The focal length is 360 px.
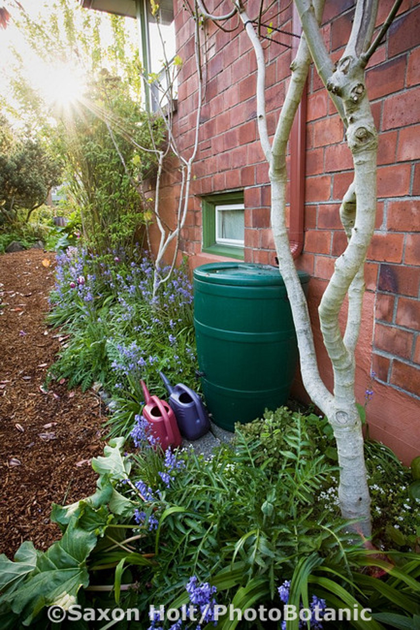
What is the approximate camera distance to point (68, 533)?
3.71 ft

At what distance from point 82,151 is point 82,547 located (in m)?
3.91

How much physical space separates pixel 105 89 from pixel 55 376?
116 inches

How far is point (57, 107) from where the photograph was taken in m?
3.93

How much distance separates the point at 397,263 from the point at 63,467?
1.88 m

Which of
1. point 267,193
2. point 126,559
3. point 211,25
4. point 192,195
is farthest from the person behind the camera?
point 192,195

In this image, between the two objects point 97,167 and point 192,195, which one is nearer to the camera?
point 192,195

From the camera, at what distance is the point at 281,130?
1193mm

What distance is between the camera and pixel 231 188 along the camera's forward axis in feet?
8.64

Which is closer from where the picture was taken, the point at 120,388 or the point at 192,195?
the point at 120,388

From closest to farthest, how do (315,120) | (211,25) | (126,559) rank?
(126,559)
(315,120)
(211,25)

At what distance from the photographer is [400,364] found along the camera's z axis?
4.96 feet

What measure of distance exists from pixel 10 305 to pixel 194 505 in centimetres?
419

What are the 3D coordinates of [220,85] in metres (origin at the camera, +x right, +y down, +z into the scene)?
(0.08, -1.71, 2.67)

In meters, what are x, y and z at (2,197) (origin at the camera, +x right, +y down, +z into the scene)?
(-6.34, -3.60, 11.00)

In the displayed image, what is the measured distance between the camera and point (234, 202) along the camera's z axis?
2828 millimetres

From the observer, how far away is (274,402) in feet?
6.32

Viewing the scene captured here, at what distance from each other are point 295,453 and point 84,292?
280cm

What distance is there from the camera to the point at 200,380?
2266mm

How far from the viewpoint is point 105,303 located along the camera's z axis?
146 inches

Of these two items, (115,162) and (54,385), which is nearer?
(54,385)

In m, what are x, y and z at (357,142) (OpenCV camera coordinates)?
(0.37, -0.44, 0.91)

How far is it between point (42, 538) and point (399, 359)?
1.66 meters
